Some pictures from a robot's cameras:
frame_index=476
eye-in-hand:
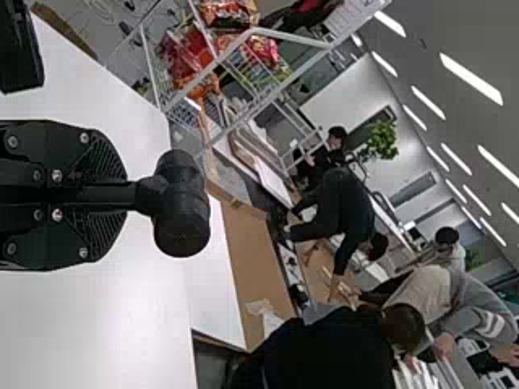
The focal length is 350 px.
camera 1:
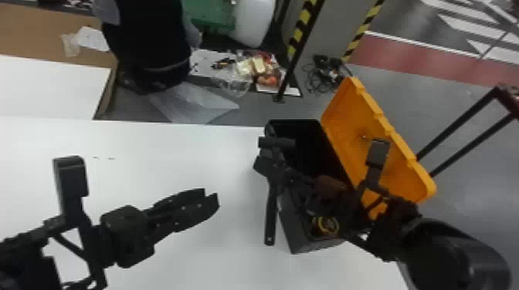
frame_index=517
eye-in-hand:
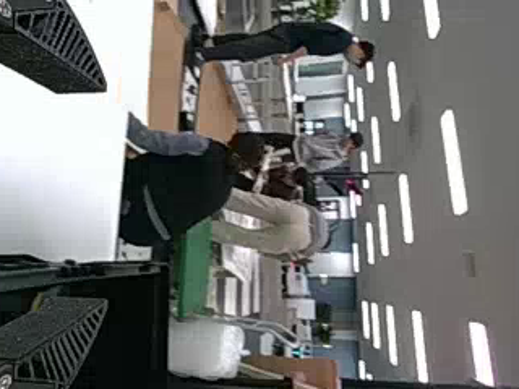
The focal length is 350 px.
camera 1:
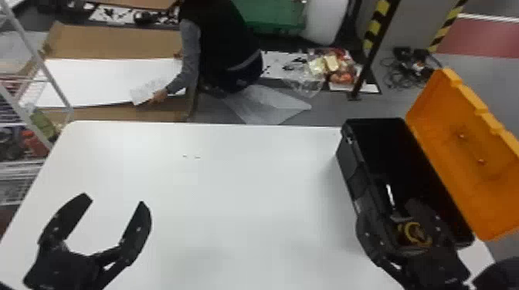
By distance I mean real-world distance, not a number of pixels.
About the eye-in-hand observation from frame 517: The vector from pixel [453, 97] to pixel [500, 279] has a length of 2.15 metres.
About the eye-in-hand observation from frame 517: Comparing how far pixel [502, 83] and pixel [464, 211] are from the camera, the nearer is pixel [502, 83].
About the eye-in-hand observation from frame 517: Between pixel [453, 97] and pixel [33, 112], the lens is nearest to pixel [33, 112].
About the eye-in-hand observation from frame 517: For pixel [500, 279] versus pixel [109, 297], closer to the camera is pixel [109, 297].
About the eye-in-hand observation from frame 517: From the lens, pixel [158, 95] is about 2.34 metres away.
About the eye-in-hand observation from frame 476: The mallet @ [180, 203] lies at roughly 0.19 metres from the camera.
